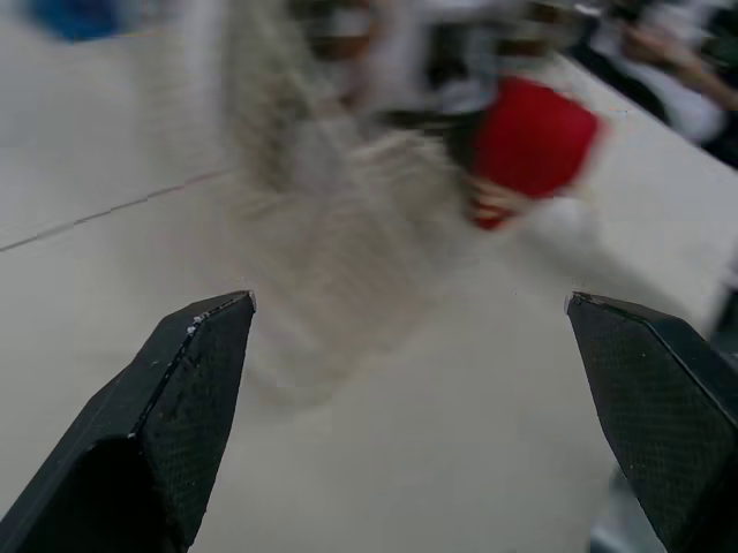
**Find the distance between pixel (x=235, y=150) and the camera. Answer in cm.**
26.2

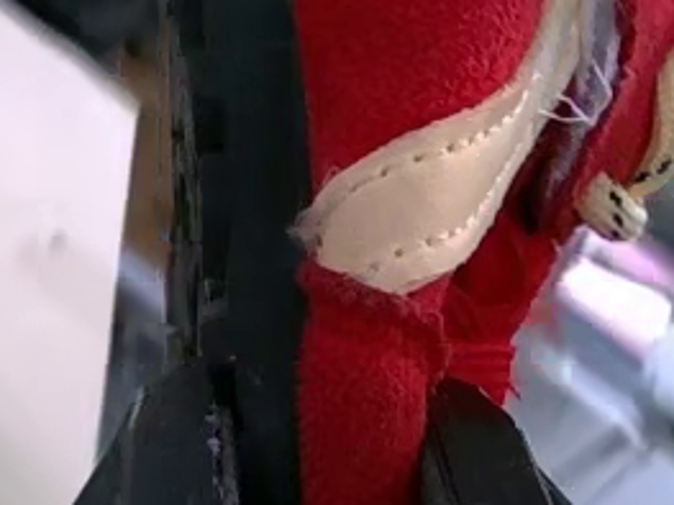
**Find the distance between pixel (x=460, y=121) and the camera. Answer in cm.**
8.0

